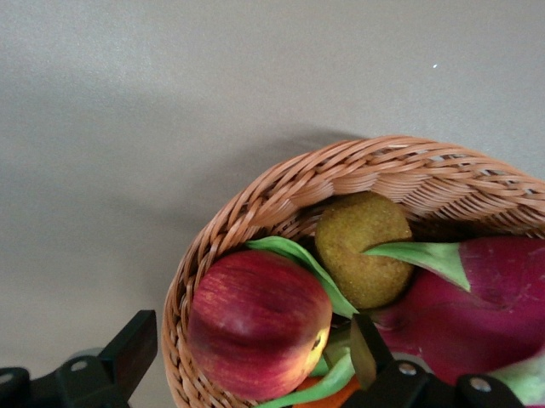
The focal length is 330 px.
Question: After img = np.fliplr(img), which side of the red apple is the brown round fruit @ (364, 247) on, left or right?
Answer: left

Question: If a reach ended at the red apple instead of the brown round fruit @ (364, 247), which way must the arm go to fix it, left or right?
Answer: right

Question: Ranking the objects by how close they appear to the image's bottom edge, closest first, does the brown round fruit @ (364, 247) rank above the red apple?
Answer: no

